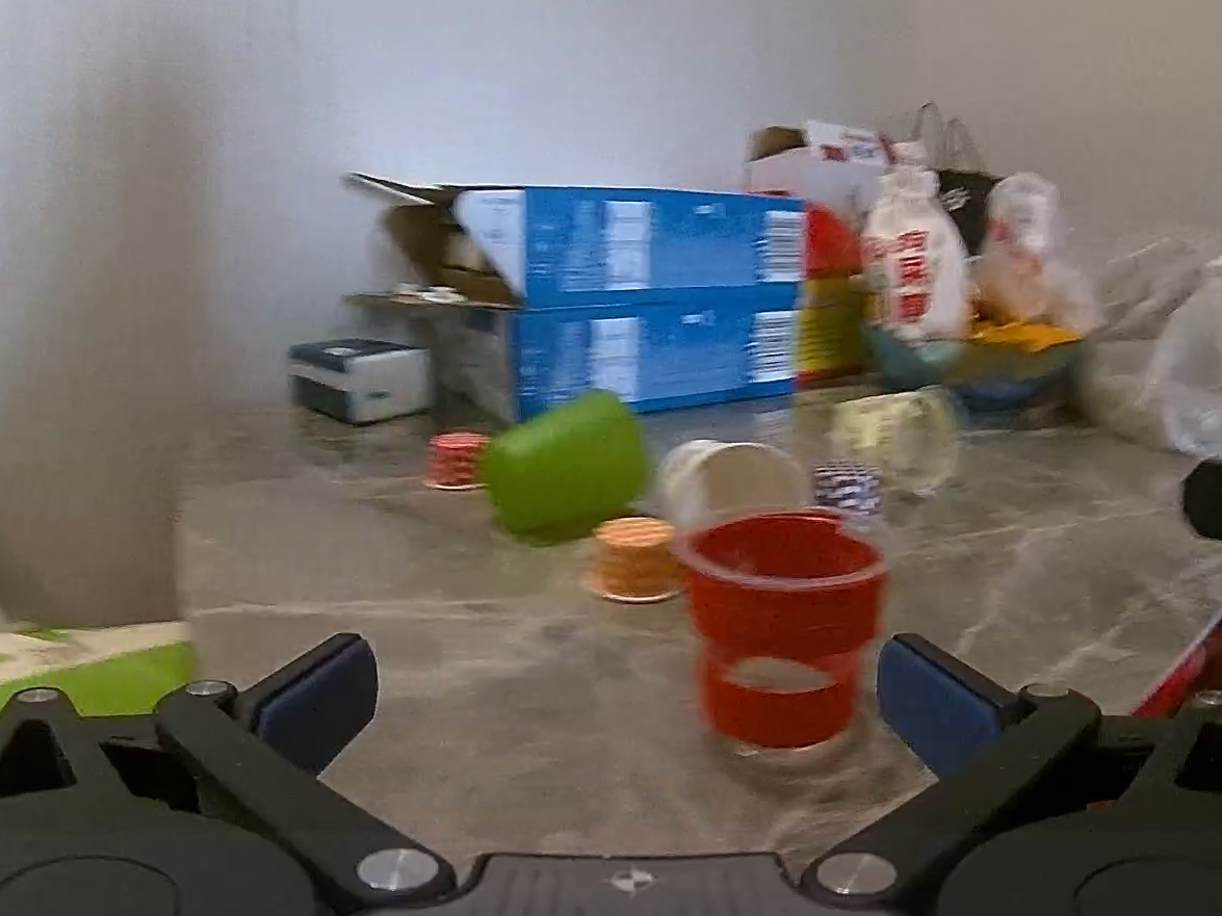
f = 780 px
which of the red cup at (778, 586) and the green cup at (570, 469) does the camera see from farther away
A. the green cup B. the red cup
A
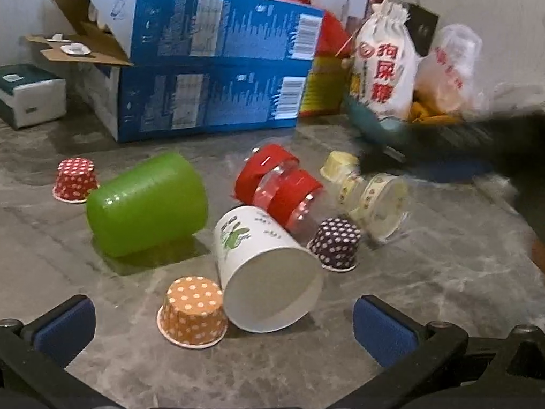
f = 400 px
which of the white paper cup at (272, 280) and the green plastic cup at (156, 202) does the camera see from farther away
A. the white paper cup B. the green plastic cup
B
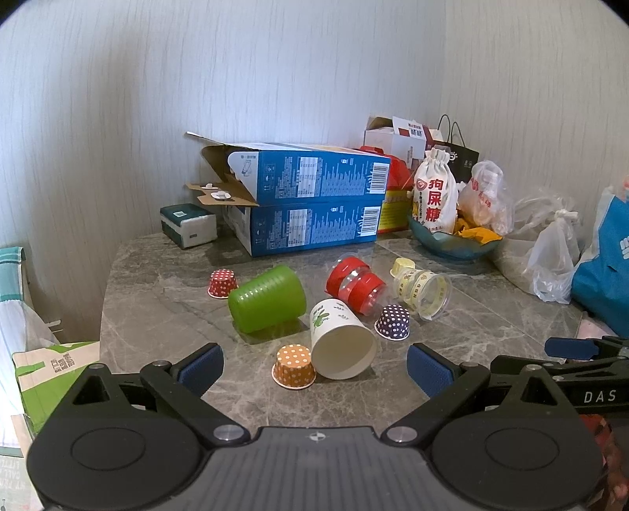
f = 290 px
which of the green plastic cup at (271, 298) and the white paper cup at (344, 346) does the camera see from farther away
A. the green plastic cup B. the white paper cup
A
